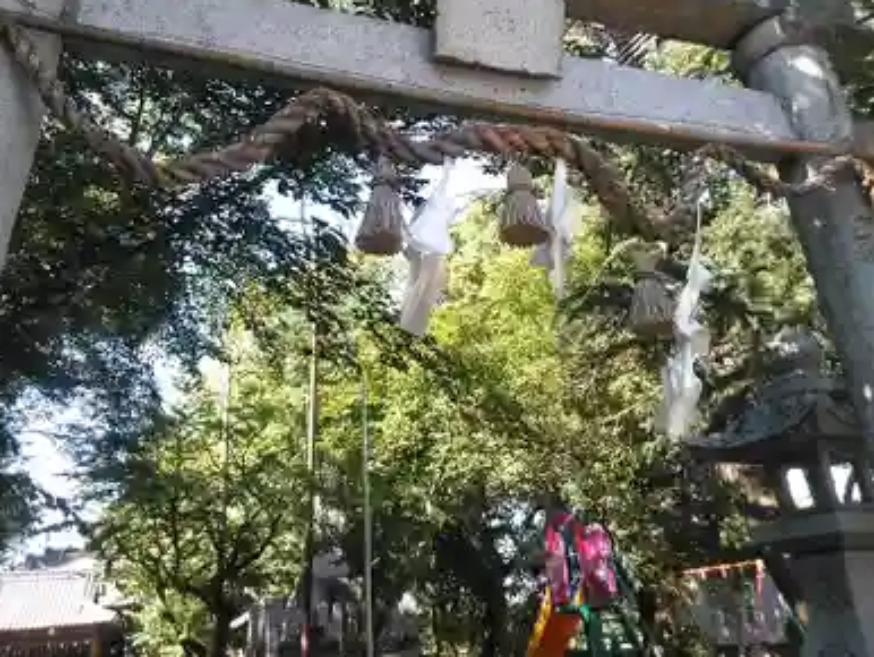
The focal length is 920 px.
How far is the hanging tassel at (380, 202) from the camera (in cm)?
365.2
